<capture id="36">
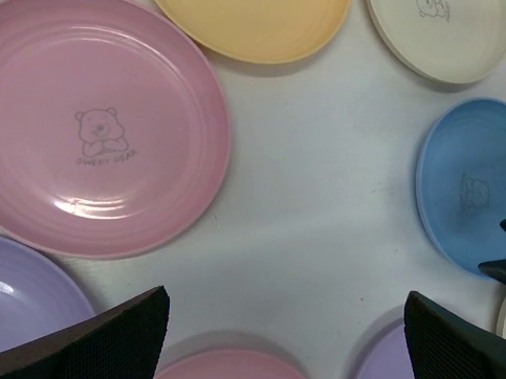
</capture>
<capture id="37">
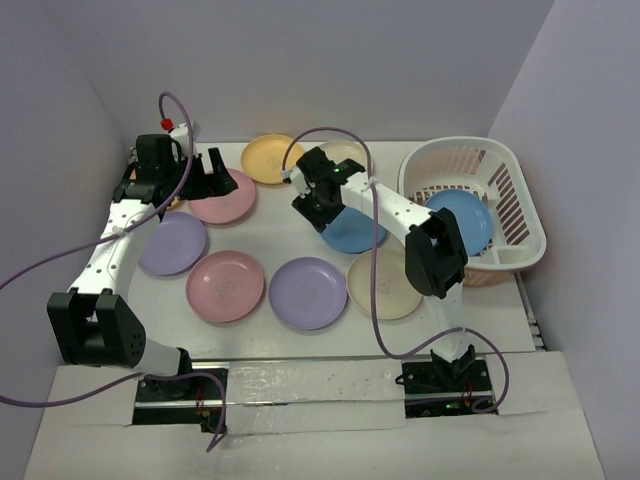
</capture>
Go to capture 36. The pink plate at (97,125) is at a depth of 319 mm.
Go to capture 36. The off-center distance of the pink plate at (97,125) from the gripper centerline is 155 mm left.
